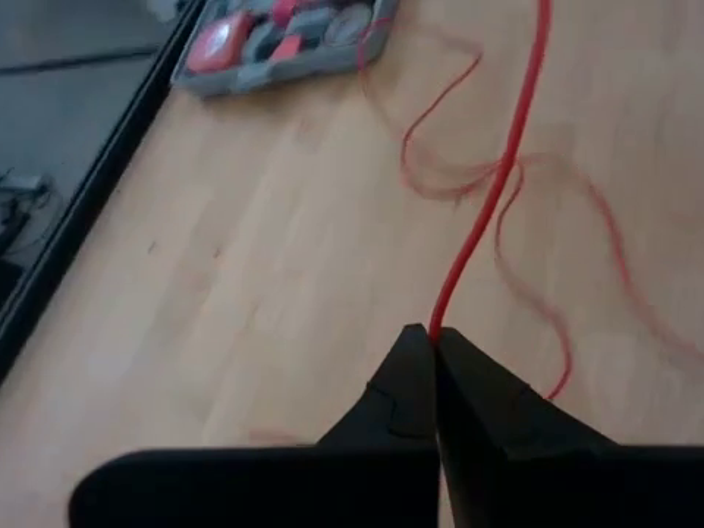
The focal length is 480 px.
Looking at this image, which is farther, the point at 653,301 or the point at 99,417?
the point at 99,417

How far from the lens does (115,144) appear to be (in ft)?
1.467

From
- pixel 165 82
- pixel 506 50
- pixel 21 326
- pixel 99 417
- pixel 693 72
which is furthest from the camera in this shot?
pixel 165 82

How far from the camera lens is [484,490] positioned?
0.067m

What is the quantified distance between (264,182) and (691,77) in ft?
0.906

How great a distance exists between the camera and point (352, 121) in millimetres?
343

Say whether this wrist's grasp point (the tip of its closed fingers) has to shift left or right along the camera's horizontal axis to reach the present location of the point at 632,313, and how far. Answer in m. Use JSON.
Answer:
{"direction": "right", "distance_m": 0.108}

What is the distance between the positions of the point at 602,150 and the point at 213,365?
0.855ft

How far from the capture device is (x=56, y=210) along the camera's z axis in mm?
2098

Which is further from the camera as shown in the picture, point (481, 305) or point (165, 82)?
point (165, 82)

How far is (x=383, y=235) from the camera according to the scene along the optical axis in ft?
0.943

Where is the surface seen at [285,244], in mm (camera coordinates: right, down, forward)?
(-44, -13, 322)

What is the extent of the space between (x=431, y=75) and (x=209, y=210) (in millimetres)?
193

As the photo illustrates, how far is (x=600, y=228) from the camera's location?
8.95 inches

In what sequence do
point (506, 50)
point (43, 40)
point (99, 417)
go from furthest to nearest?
1. point (43, 40)
2. point (99, 417)
3. point (506, 50)

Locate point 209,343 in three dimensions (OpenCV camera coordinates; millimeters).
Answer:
(-91, 52, 314)

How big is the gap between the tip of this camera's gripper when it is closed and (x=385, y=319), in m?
0.155

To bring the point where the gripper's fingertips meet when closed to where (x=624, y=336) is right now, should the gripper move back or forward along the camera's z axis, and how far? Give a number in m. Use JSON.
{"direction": "forward", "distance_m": 0.094}

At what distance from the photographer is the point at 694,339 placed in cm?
18.9

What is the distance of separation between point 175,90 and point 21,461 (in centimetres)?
33.7

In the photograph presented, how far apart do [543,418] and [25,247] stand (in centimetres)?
243.3

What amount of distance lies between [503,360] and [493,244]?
0.209ft

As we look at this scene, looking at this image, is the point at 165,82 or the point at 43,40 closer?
the point at 165,82

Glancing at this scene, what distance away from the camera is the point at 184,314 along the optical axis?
337 mm

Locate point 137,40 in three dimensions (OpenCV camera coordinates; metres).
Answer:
(-1.074, -1.125, 2.481)

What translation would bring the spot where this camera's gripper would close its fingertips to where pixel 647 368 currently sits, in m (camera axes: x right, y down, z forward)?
(0.107, 0.025, 0.085)

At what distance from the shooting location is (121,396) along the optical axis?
0.330 meters
